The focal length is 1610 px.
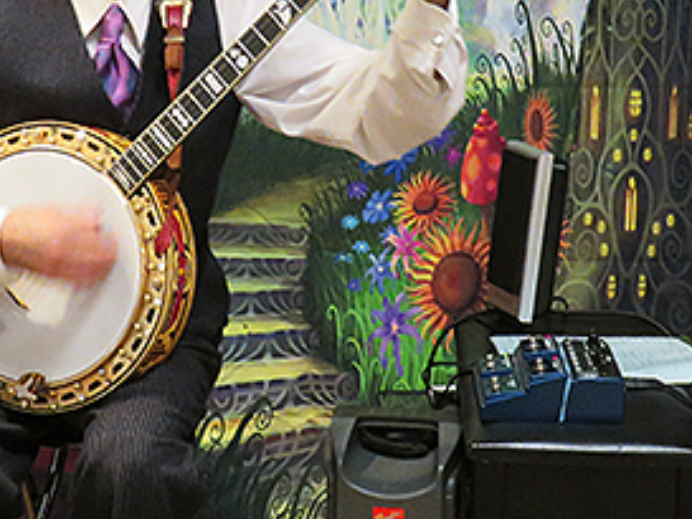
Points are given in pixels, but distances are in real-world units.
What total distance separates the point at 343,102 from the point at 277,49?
0.51 ft

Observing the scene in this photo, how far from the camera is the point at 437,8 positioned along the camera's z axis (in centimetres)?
247

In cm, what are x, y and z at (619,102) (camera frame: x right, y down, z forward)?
(54, -31, 328)

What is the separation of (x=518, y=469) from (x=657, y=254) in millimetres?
1139

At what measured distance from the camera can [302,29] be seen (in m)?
2.75

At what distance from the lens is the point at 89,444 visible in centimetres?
237

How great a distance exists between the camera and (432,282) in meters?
3.34

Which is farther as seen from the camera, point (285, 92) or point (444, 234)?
point (444, 234)

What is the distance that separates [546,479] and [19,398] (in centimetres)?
80

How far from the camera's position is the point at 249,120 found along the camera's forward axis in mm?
3282

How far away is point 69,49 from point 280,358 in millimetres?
1024

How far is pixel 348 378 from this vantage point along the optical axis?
336 centimetres

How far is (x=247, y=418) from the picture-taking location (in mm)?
3382

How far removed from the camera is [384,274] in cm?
333

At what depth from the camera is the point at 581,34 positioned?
3.25 meters

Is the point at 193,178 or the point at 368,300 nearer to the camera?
the point at 193,178

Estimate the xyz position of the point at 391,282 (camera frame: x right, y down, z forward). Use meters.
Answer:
(0.09, 0.05, 3.33)

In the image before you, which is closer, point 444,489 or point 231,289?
point 444,489

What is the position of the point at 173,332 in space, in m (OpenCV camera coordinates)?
(-0.27, 0.11, 2.49)

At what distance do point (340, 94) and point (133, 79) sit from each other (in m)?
0.35

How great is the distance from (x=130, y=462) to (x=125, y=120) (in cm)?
57
